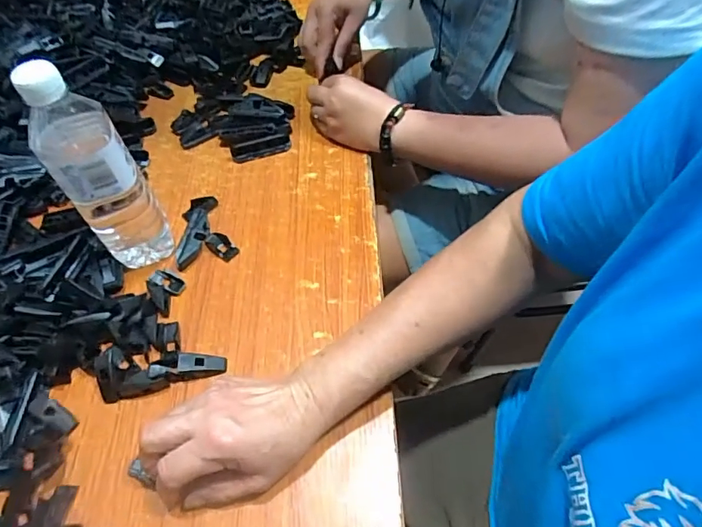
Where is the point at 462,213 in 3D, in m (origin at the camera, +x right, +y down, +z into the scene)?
(0.145, -0.065, 0.625)

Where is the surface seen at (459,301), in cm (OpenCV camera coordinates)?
(8.4, 2.9, 37.0)

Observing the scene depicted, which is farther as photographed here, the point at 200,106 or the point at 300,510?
the point at 200,106

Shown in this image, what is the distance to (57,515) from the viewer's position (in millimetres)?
375

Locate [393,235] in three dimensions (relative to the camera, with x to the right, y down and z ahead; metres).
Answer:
(0.056, -0.037, 0.636)

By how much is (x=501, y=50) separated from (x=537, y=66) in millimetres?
44

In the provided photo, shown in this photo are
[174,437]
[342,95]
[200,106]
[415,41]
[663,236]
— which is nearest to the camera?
[663,236]

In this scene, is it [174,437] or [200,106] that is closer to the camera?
[174,437]

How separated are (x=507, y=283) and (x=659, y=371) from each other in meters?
0.154

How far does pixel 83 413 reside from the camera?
1.397 ft

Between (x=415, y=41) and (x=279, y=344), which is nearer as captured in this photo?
(x=279, y=344)

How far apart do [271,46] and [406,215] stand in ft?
1.136

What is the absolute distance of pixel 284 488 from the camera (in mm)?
375

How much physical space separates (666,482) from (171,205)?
1.725 ft

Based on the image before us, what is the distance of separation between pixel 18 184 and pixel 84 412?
288mm

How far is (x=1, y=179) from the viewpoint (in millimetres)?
543

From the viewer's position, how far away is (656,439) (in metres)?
0.213

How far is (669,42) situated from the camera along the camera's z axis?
352 mm

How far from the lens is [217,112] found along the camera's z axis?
0.642 meters

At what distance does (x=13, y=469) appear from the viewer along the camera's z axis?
0.391 m

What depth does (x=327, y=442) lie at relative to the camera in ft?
1.280

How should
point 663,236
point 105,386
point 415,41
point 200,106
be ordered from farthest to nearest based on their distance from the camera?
point 415,41 → point 200,106 → point 105,386 → point 663,236

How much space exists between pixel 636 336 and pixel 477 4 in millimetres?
400
